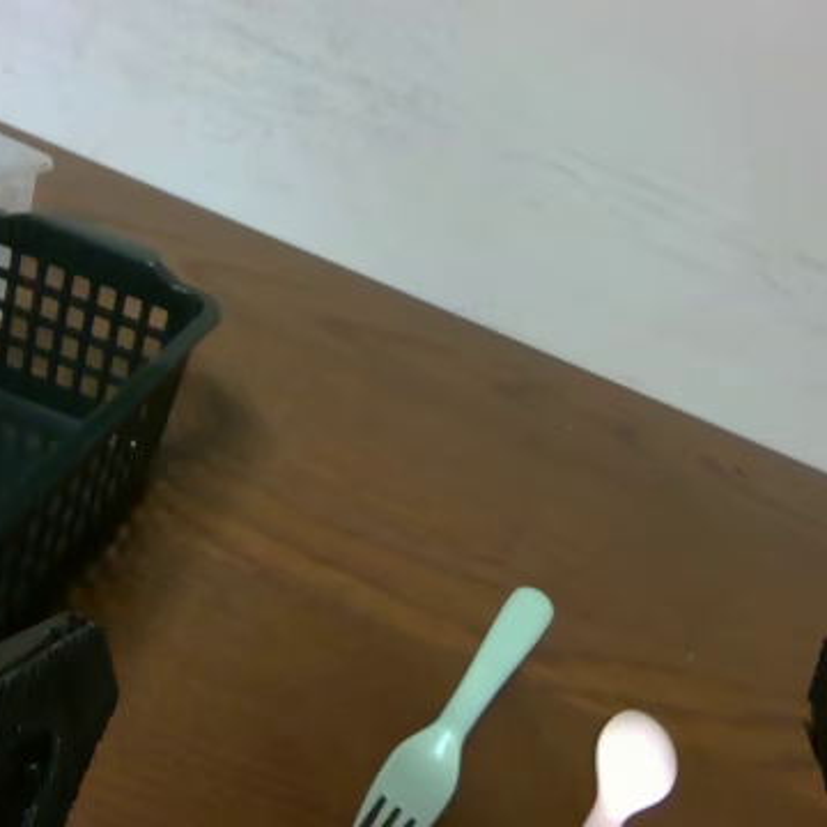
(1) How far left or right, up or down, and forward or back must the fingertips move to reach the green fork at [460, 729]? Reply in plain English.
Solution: In gripper coordinates, the offset from the fingertips to the green fork at [460, 729] is 1 millimeter right, 165 millimeters down and 143 millimeters forward.
